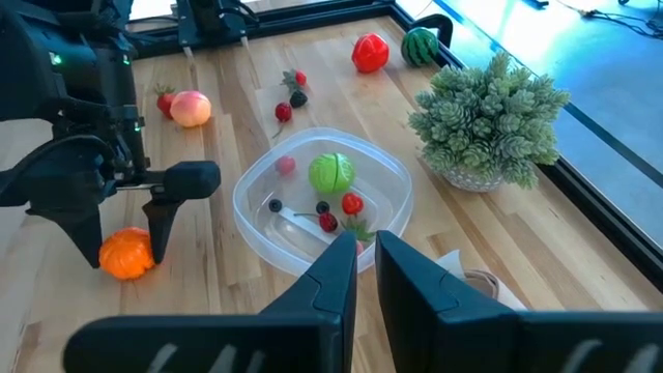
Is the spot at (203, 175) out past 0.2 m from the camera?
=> Yes.
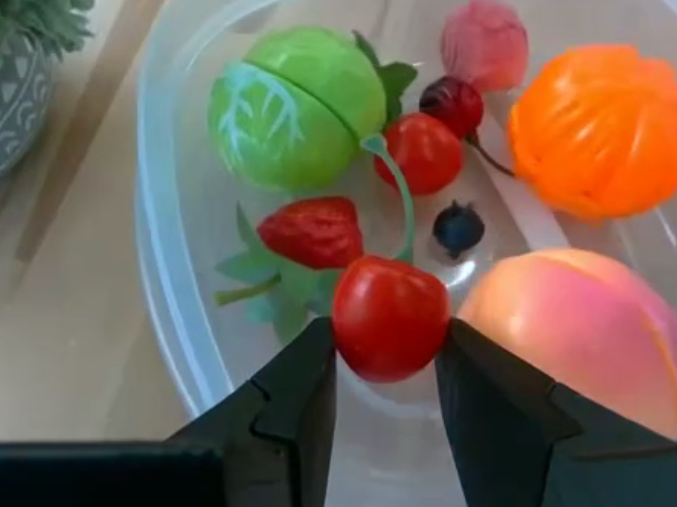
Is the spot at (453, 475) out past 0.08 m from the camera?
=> Yes.
